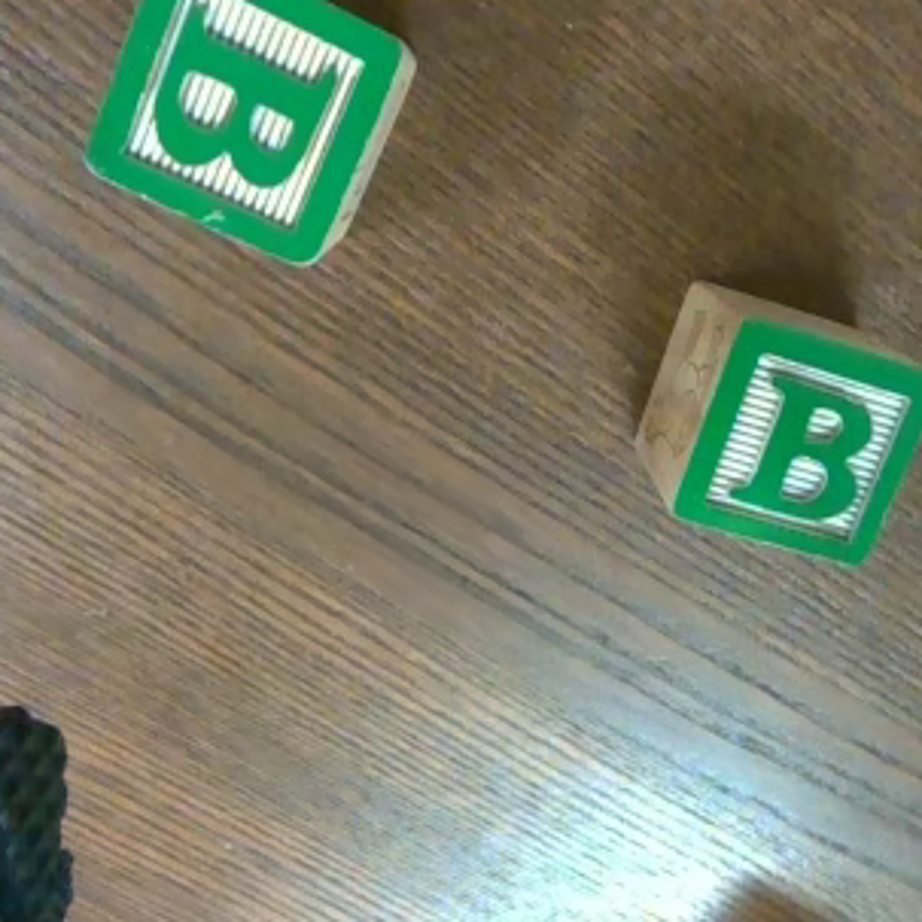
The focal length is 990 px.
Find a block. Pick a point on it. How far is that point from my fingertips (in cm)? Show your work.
Where the fingertips would meet: at (540, 760), depth ≈ 9.5 cm
Block: at (260, 77), depth ≈ 11.7 cm
Ahead = object depth - fingertip depth = 11.7 - 9.5 = 2.2 cm
Right of the fingertips ≈ -3.3 cm
Down from the fingertips ≈ -7.3 cm
Distance = √(ahead² + right² + down²) = √(2.2² + (-3.3)² + (-7.3)²) = 8.3 cm
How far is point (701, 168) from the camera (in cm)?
15.3
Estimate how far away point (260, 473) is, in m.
0.16
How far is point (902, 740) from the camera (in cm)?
18.5
